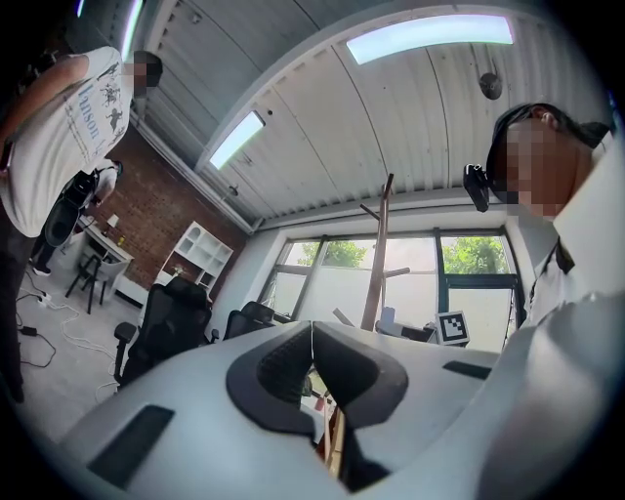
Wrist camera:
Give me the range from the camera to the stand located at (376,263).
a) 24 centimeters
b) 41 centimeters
b
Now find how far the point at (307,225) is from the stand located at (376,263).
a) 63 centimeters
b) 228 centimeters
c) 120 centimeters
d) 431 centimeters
b
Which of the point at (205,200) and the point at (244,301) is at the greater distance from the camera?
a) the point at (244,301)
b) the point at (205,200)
b
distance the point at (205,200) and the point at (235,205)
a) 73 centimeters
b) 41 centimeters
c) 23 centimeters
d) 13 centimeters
a
